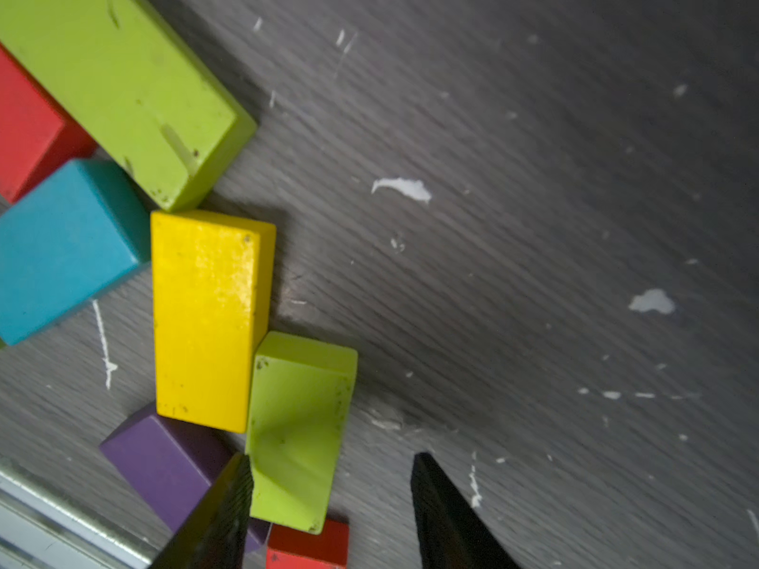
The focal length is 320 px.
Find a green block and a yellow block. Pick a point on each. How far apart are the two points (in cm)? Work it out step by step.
Green block: at (297, 428), depth ≈ 9.6 cm
Yellow block: at (206, 320), depth ≈ 8.8 cm
Gap in the image plane ≈ 4.0 cm
Depth gap = 9.6 - 8.8 = 0.8 cm
Distance = sqrt(gap in the image plane^2 + depth gap^2) = sqrt(4.0^2 + 0.8^2) = 4.1 cm
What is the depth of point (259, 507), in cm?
10.7
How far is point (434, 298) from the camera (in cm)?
9.4
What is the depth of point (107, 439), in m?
0.11
